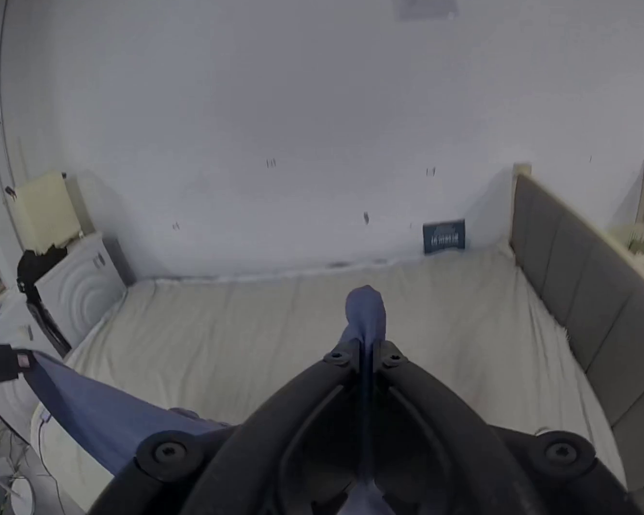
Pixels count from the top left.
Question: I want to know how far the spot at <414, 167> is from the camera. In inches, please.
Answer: 37.3 in

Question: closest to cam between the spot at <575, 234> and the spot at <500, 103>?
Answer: The spot at <575, 234>

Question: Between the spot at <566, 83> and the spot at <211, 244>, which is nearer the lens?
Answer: The spot at <566, 83>

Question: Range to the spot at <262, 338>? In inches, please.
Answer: 34.5 in

